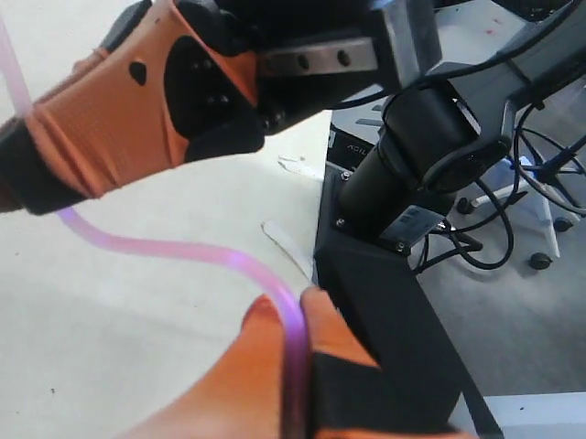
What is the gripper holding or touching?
Possibly the curved pink tube, but it's unclear
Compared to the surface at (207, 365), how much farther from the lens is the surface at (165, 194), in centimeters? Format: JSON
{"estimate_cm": 8.7}
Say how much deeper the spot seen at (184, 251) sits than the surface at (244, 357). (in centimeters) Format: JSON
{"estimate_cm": 33.1}
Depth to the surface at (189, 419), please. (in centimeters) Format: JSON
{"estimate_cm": 6.2}
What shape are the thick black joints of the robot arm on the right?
They are roughly cylindrical.
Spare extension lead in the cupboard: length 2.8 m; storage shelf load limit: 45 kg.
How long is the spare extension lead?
The spare extension lead is 2.8 m long.
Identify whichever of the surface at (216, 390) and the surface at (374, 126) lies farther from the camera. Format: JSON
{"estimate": "surface at (374, 126)"}
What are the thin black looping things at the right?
Cables
